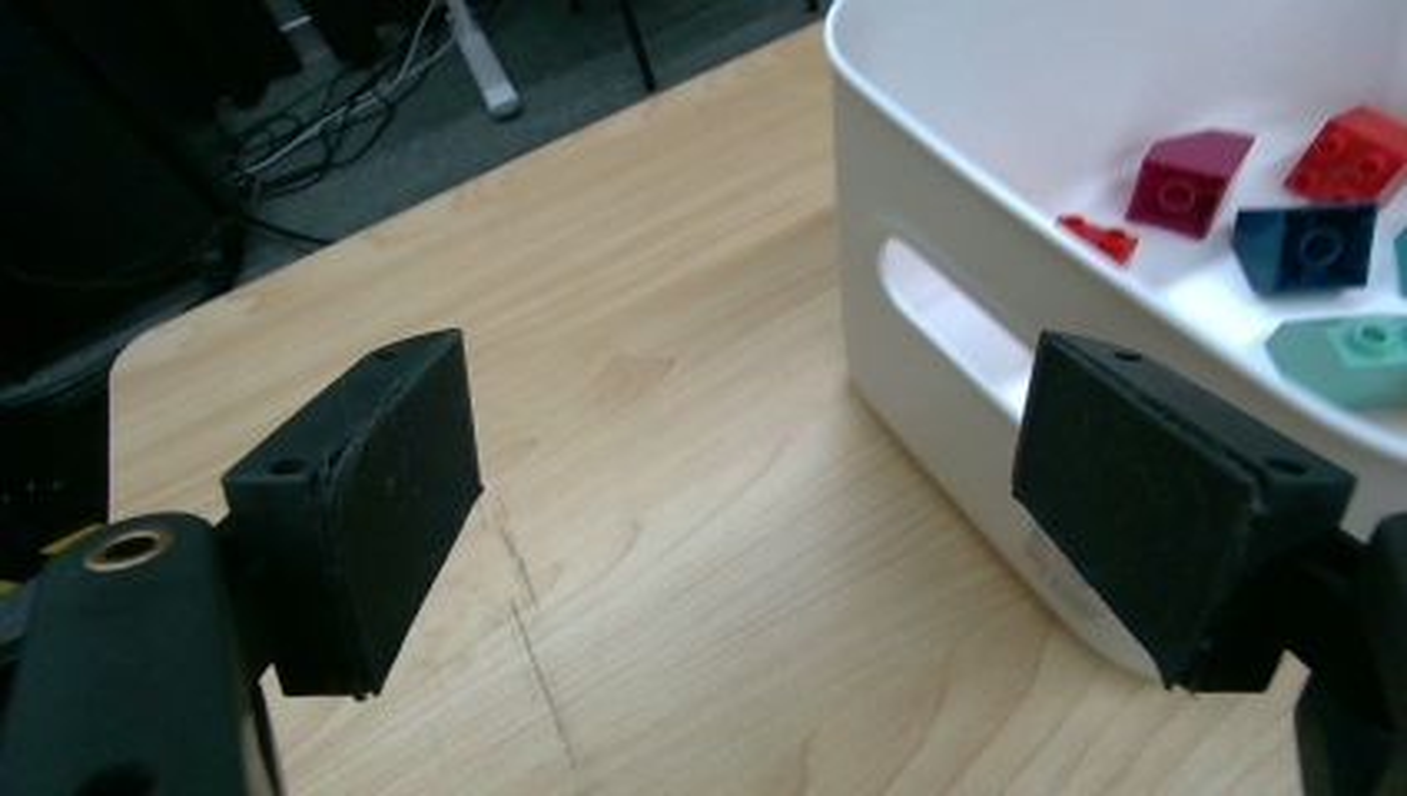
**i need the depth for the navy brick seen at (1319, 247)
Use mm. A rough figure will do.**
about 267 millimetres

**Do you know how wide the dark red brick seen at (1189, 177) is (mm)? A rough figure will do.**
about 32 millimetres

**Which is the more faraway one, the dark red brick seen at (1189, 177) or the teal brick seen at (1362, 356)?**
the dark red brick

